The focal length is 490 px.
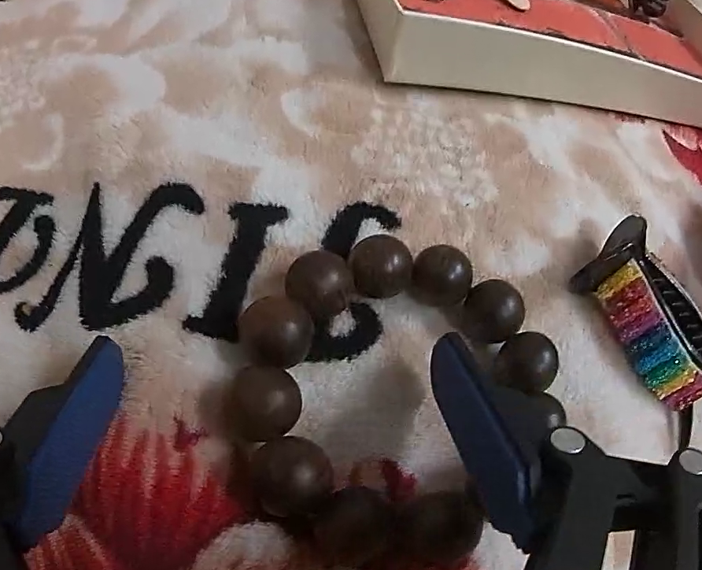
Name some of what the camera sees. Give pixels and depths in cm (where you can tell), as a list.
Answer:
- rainbow glitter hair clip (657,338): 13.9 cm
- brown wooden bead bracelet (275,331)
- red brick-pattern floor (550,16): 26.5 cm

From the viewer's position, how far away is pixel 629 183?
0.20m

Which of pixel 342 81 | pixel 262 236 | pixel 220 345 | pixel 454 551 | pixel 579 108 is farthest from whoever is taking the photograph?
pixel 579 108

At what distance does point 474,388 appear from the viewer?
98 mm

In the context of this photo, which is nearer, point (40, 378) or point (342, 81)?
point (40, 378)

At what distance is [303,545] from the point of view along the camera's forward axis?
0.10 meters

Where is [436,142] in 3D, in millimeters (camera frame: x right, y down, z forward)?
(35, -55, 185)

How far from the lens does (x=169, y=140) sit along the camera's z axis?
0.16m

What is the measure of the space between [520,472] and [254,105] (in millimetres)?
158

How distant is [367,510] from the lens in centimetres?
10.0

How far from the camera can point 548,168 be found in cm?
19.3

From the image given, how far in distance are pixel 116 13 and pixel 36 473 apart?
22.3 centimetres

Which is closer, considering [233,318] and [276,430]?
[276,430]

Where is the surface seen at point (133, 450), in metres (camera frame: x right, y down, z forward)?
(-0.050, 0.042, 0.105)

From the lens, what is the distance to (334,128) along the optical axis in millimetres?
178

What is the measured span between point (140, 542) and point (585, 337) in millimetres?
145

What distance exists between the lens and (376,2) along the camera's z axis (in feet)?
0.62

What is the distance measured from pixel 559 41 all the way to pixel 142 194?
0.592 ft
